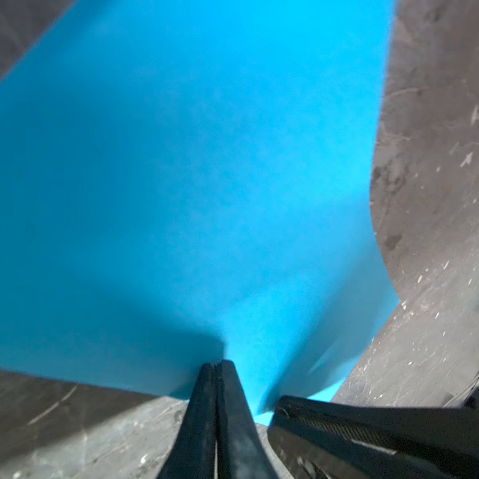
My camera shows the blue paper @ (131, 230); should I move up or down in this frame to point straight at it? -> up
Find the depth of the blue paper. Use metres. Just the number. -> 0.064
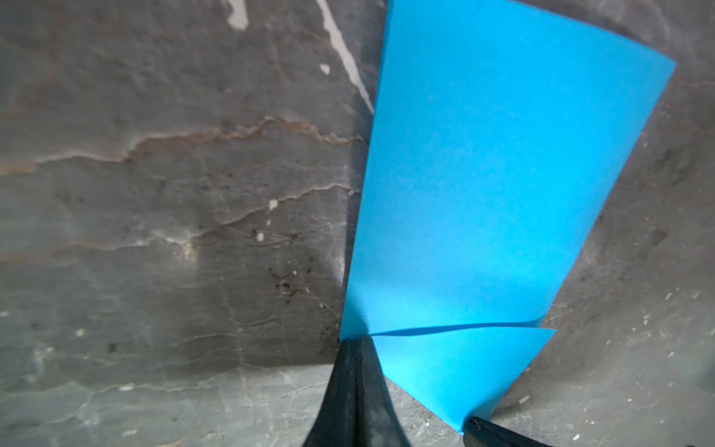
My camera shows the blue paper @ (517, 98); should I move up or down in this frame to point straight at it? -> up
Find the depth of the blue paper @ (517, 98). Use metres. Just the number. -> 0.077
